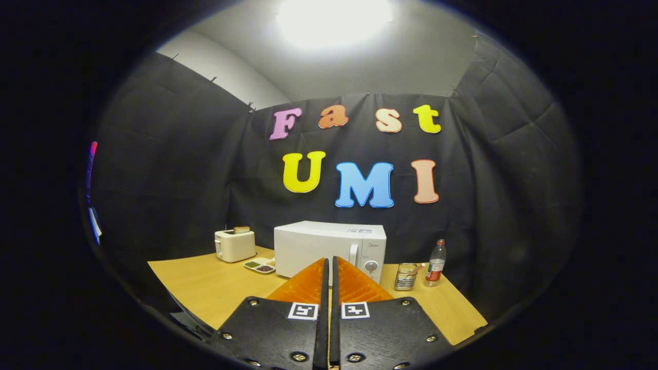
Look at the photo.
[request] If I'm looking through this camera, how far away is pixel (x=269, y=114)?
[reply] 1251 mm
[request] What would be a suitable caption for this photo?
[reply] A robot gripper faces a tabletop kitchen setup beneath colourful letters reading "Fast UMI".
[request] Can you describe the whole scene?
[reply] A fisheye view shows a black gripper with orange fingers in front of a light wooden table. On the table are a white microwave, a small toaster, a bottle and a few other small items. Behind it hangs a black curtain with colourful letters, under a bright ceiling light.
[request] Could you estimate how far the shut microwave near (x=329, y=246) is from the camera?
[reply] 509 mm
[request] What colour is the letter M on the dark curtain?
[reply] The letter M is blue.
